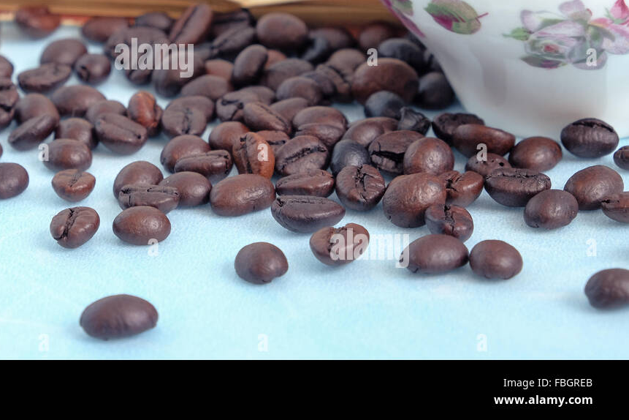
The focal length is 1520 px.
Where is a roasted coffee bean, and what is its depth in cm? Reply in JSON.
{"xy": [118, 317], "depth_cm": 23.2}
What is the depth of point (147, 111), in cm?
28.6
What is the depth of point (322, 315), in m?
0.238
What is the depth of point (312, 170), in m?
0.267
